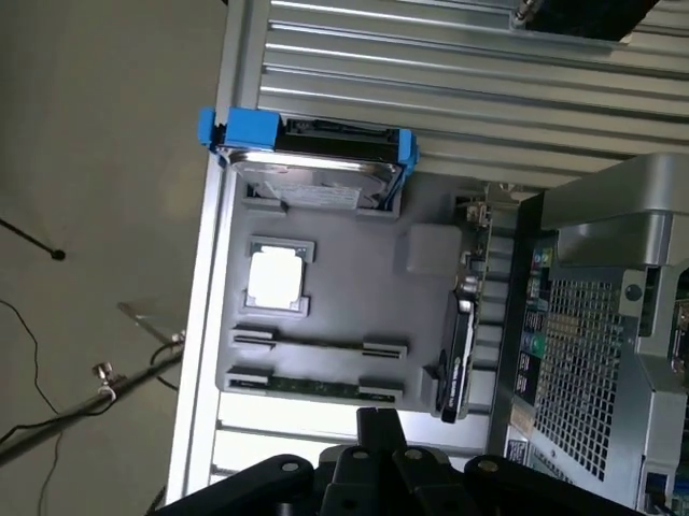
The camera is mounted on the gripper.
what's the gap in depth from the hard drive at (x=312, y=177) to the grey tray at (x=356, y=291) Around 12.0 cm, I think.
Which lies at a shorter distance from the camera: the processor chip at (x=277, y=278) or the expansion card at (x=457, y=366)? The expansion card is closest.
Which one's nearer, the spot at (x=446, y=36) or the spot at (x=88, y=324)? I'd say the spot at (x=446, y=36).
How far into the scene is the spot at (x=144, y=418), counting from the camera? Somewhere near 121.7 cm.
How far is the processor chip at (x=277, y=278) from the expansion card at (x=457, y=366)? About 15.9 cm apart.
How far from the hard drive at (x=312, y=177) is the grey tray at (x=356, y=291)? Close to 14.5 cm.
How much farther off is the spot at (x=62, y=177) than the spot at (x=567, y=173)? by 86.6 cm
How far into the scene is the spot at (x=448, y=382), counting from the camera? About 29.7 cm.
